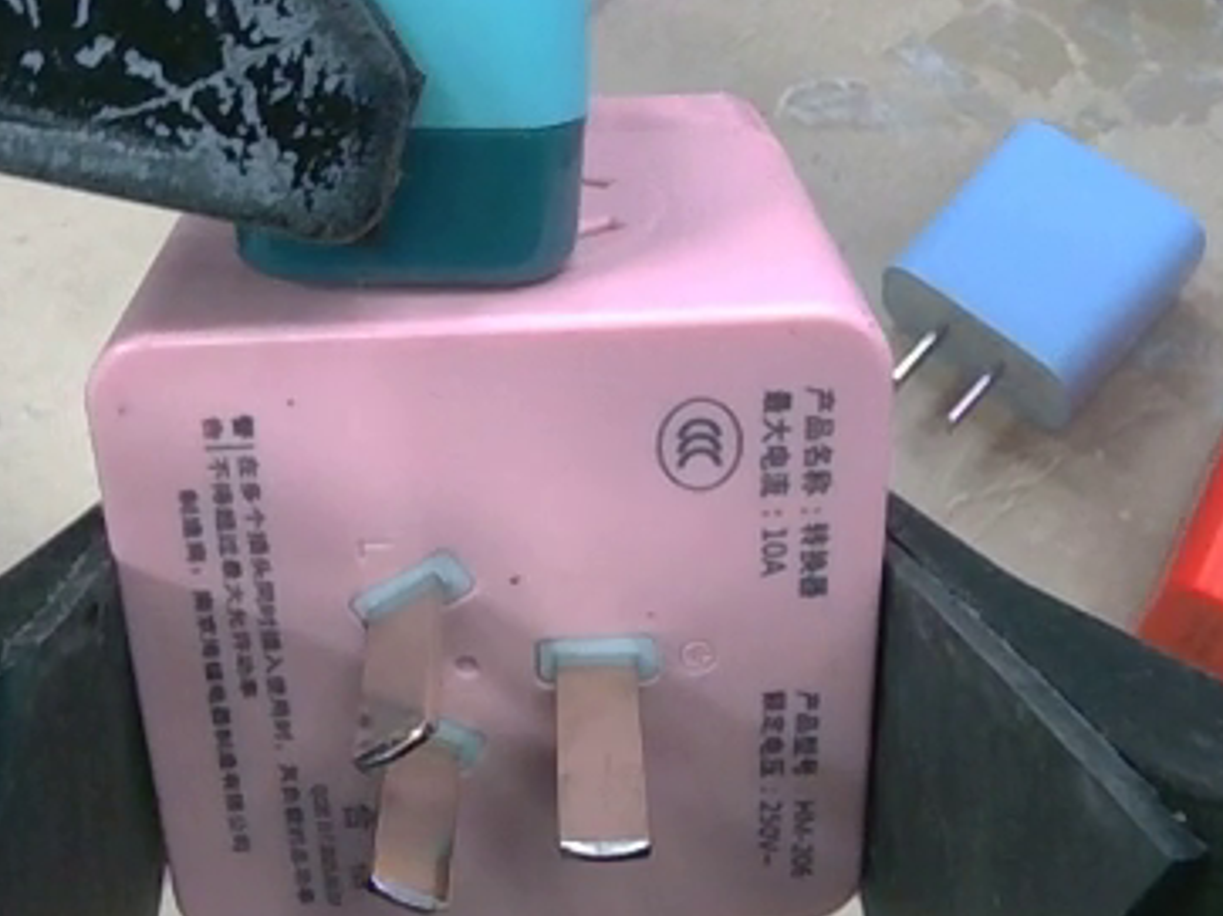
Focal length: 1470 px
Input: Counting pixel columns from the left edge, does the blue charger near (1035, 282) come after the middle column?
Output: Yes.
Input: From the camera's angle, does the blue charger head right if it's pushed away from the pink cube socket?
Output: Yes.
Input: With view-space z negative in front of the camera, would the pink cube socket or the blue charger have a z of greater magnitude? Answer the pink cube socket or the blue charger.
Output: The blue charger.
